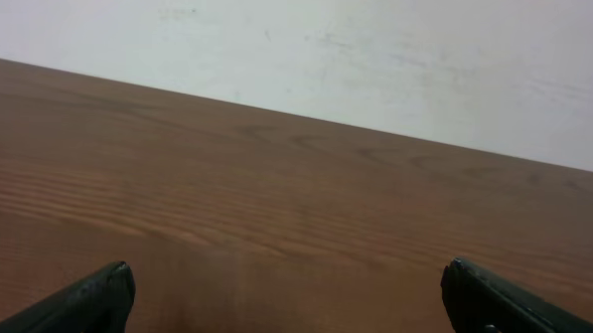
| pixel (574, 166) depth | 70 cm |
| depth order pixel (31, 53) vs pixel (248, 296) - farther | pixel (31, 53) |
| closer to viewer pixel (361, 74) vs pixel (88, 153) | pixel (88, 153) |
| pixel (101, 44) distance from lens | 53 cm |
